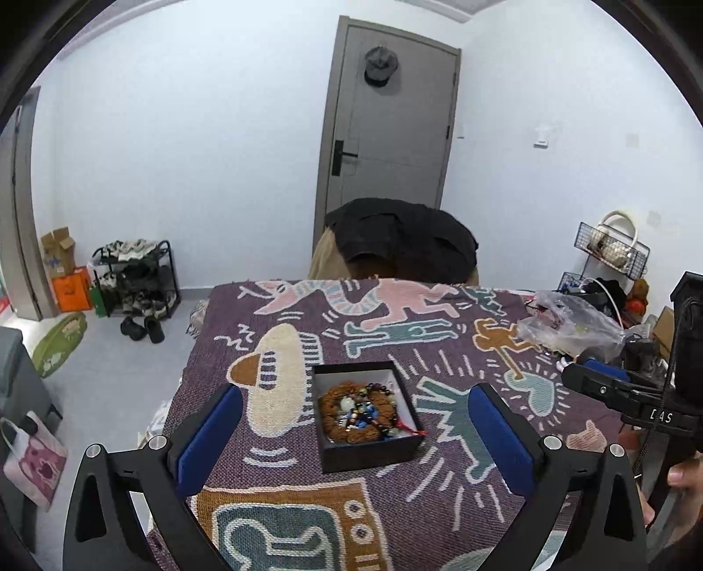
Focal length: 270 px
[request] Quick one: depth of the spot at pixel (x=583, y=305) (cm)?
[reply] The camera is 45.9 centimetres from the spot at pixel (x=583, y=305).
[request] I'd like to know which is nearer the camera: the spot at pixel (x=146, y=386) or the spot at pixel (x=490, y=219).
[reply] The closer one is the spot at pixel (x=146, y=386).
[request] Check which of the spot at pixel (x=261, y=86) and the spot at pixel (x=447, y=143) is farther from the camera.
[reply] The spot at pixel (x=447, y=143) is more distant.
[request] Which is nearer in depth, the spot at pixel (x=498, y=221) or the spot at pixel (x=377, y=372)?
[reply] Closer: the spot at pixel (x=377, y=372)
